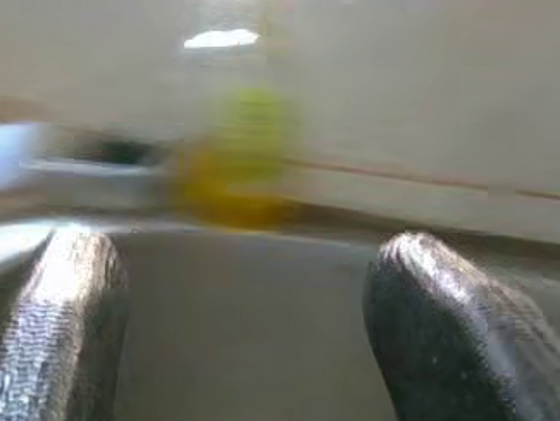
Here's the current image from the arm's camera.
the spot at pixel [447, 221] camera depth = 0.508m
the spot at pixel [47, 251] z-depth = 0.085m
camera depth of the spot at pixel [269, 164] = 0.464m
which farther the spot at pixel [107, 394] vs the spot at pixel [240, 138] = The spot at pixel [240, 138]
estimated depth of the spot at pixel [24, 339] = 0.066m
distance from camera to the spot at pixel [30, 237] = 0.428m
